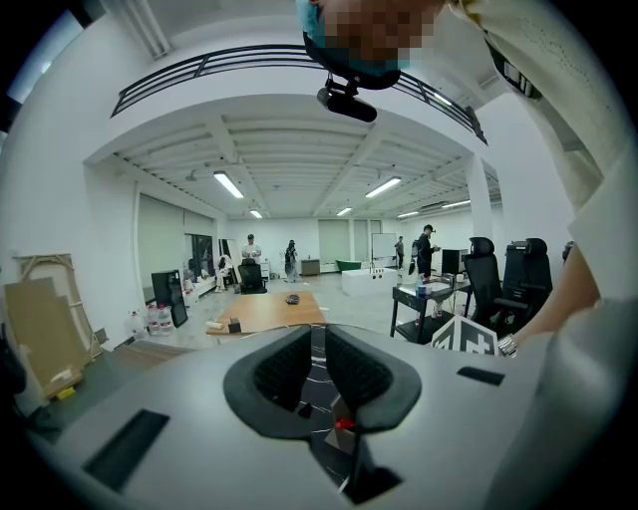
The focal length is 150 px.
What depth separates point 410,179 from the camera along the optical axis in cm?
322.3

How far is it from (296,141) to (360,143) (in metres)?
1.009

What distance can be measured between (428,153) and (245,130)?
297.4cm

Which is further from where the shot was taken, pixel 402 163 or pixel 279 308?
pixel 402 163

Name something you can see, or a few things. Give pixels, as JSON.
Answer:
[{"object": "red pen", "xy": [344, 423]}]

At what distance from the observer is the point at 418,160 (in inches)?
91.47

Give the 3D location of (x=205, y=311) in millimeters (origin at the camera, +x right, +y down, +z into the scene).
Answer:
(-2757, 1391, 3081)

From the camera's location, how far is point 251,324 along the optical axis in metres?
1.203

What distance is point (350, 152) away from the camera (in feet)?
7.657

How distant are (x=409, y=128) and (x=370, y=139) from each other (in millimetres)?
620

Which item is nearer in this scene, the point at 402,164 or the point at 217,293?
the point at 402,164

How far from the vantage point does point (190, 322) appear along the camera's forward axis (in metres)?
2.481

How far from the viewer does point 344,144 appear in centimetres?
210.9

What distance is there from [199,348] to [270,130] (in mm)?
3359

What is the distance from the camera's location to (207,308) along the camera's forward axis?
327.2 centimetres

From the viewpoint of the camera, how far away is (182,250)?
3656 mm

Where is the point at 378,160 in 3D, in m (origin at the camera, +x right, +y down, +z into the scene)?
(1.150, -1.804, 2.507)

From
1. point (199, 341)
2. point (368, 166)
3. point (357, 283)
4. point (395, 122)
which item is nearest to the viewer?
point (395, 122)
